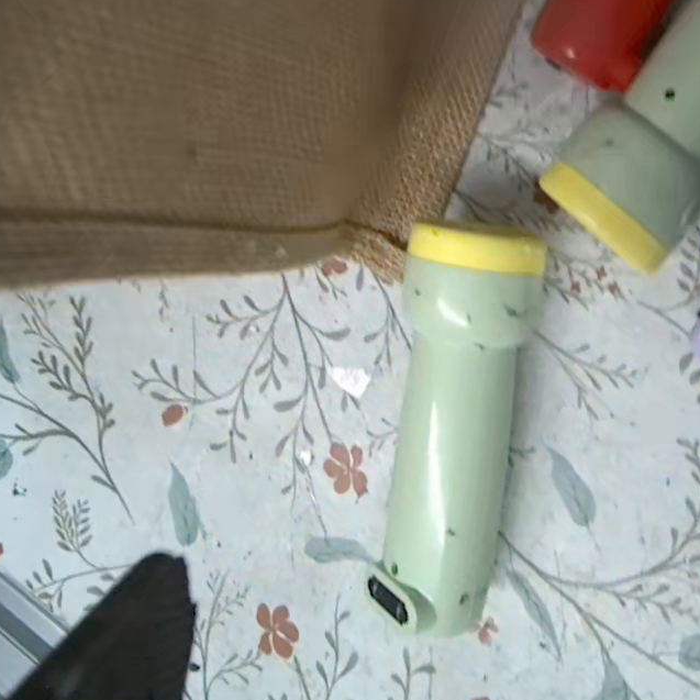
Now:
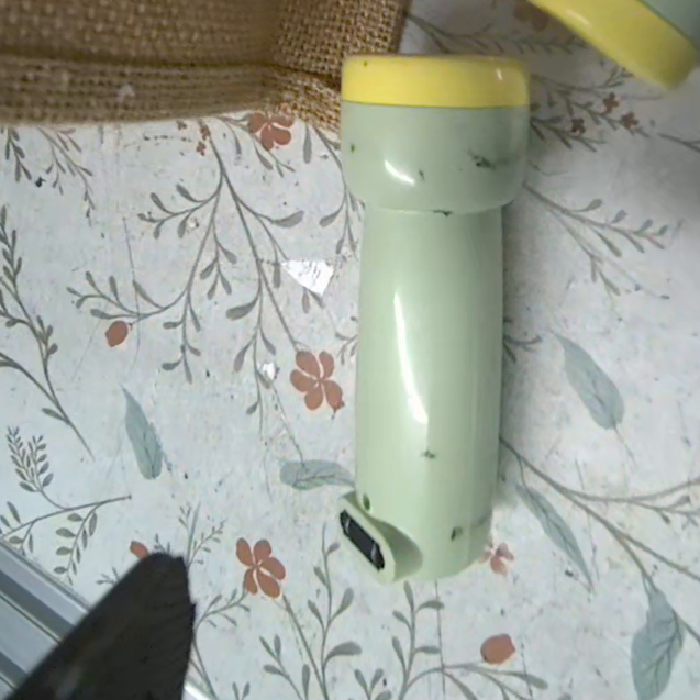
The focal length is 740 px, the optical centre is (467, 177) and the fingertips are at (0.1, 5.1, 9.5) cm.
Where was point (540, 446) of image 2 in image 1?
[527, 537]
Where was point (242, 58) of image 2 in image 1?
[340, 220]
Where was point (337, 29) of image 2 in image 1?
[400, 199]
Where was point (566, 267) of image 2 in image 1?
[558, 394]
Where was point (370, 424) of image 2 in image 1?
[403, 503]
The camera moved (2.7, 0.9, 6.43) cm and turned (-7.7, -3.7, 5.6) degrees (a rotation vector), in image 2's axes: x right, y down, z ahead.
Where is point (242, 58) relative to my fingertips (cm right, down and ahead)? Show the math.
Same point in image 1: (340, 220)
Lens distortion: small
With the camera's turn undone = (340, 220) rotated by (7.7, 3.7, -5.6) degrees = (389, 130)
Shift in x = 389 - 242 = 147 px
Pixels from centre = 389 - 467 = -78 px
Depth = (focal length * move right - pixels from centre * move ahead) / shift = (740 * 2.7 - (-78) * 6.43) / 147 = (1998 - (-501.54)) / 147 = 2499.54 / 147 = 17.0 cm
Right of the camera ≈ -5.2 cm
Down from the camera ≈ -2.5 cm
Offset = (right, down, depth) - fingertips = (-5.2, -2.5, 17.0) - (0.1, 5.1, 9.5) = (-5.3, -7.6, 7.5) cm
Between the fingers? no
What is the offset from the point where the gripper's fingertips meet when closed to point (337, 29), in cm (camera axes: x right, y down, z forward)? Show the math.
Same point in image 1: (400, 199)
Lens distortion: small
With the camera's turn undone = (400, 199) rotated by (7.7, 3.7, -5.6) degrees = (445, 104)
Shift in x = 445 - 337 = 108 px
Pixels from centre = 445 - 467 = -22 px
Depth = (focal length * move right - pixels from centre * move ahead) / shift = (740 * 2.7 - (-22) * 6.43) / 108 = (1998 - (-141.46)) / 108 = 2139.46 / 108 = 19.8 cm
Right of the camera ≈ -3.5 cm
Down from the camera ≈ -3.7 cm
Offset = (right, down, depth) - fingertips = (-3.5, -3.7, 19.8) - (0.1, 5.1, 9.5) = (-3.6, -8.8, 10.3) cm
Between the fingers? no
